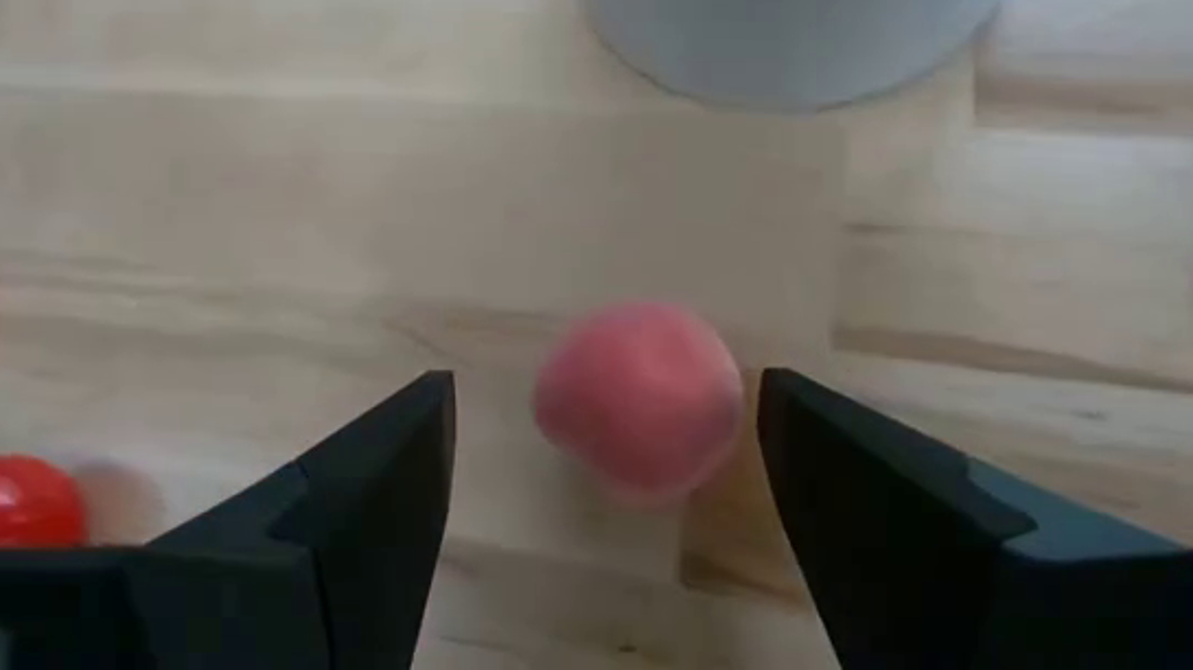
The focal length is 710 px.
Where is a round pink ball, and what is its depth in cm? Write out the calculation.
Location: (640, 399)
Endpoints: (568, 333), (723, 458)
Apparent span = √((723 − 568)² + (458 − 333)²) = 199 px
True span ≈ 2.9 cm
Distance from the camera = focal length × true span ÷ apparent span = 710 × 2.9 ÷ 199 = 10.3 cm
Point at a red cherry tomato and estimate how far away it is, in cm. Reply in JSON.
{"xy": [7, 504], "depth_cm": 13.4}
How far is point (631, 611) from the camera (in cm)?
12.0
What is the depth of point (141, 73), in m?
0.189
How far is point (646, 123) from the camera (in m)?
0.151
